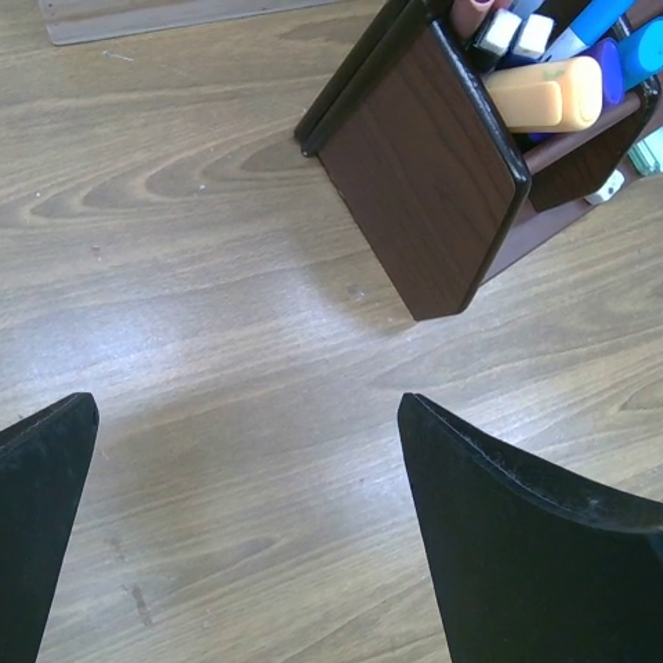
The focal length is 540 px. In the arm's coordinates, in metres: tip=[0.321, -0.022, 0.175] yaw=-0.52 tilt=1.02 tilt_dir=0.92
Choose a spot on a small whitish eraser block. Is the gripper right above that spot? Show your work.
Small whitish eraser block: at (536, 31)
Where the gripper would land: (201, 409)
Error right in the image ≈ 0.103 m
Error up in the image ≈ 0.129 m
Image right, in the arm's axes = (cos(yaw), sin(yaw)) = (cos(-0.52), sin(-0.52)) = (0.868, -0.497)
Image up, in the arm's axes = (-sin(yaw), cos(yaw)) = (0.497, 0.868)
Move = error right × image right + error up × image up = 0.103 × (0.868, -0.497) + 0.129 × (0.497, 0.868) = (0.154, 0.061) m
Goal = tip + move = (0.321, -0.022) + (0.154, 0.061) = (0.475, 0.039) m
Distance to move = √(0.154² + 0.061²) = 0.166 m
Lined up (within 0.02 m)? 0.166 ≥ 0.02, so no
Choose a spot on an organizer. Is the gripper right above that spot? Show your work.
Organizer: at (448, 199)
Where the gripper would land: (201, 409)
Error right in the image ≈ 0.101 m
Error up in the image ≈ 0.092 m
Image right, in the arm's axes = (cos(yaw), sin(yaw)) = (cos(-0.52), sin(-0.52)) = (0.868, -0.497)
Image up, in the arm's axes = (-sin(yaw), cos(yaw)) = (0.497, 0.868)
Move = error right × image right + error up × image up = 0.101 × (0.868, -0.497) + 0.092 × (0.497, 0.868) = (0.133, 0.030) m
Goal = tip + move = (0.321, -0.022) + (0.133, 0.030) = (0.454, 0.008) m
Distance to move = √(0.133² + 0.030²) = 0.136 m
Lined up (within 0.02 m)? 0.136 ≥ 0.02, so no
